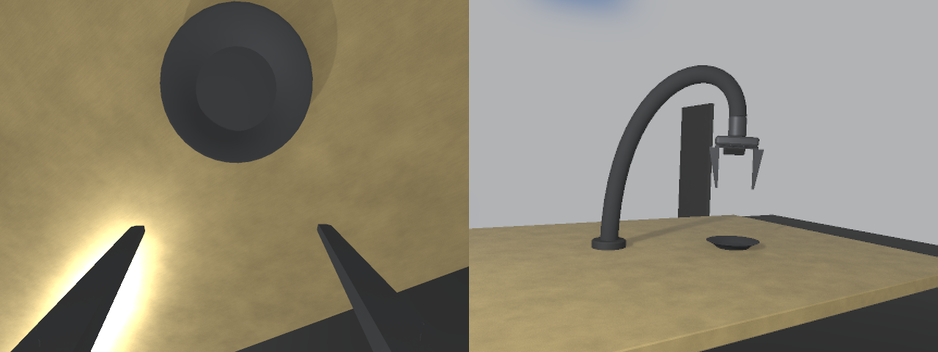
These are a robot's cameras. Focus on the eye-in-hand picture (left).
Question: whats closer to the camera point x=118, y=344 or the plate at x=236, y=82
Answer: the plate at x=236, y=82

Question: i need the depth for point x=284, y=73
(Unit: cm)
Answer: around 23.3 centimetres

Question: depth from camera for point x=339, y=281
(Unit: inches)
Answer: around 15.7 inches

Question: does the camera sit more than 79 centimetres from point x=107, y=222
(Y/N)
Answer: N

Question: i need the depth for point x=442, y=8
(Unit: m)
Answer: around 0.216 metres

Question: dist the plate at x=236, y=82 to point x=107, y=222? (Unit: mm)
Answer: around 261 millimetres

